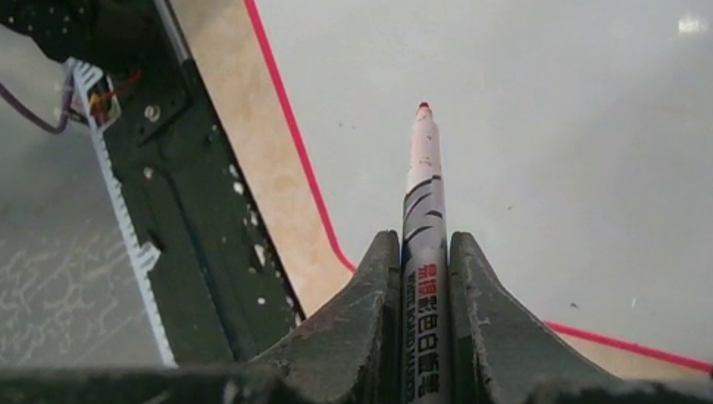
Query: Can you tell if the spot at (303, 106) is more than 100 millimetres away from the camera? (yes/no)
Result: yes
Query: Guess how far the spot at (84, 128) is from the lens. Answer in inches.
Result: 25.7 inches
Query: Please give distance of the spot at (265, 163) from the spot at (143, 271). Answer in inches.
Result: 5.7 inches
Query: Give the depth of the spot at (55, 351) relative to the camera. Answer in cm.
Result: 61.3 centimetres
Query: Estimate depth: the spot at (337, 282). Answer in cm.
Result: 47.2 centimetres
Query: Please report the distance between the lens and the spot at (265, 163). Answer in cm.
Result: 52.9 centimetres
